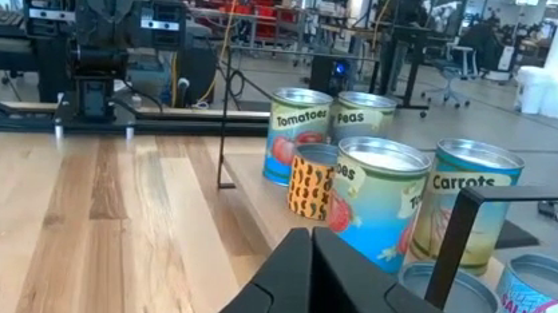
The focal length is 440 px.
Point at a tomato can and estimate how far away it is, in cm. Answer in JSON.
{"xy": [300, 131], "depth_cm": 47.4}
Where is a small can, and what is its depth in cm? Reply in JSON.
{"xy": [311, 181], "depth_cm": 41.9}
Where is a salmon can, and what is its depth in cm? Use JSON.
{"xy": [547, 294], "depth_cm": 30.1}
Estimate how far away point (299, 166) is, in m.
0.426
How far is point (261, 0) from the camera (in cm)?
453.8
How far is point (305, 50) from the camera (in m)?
4.648
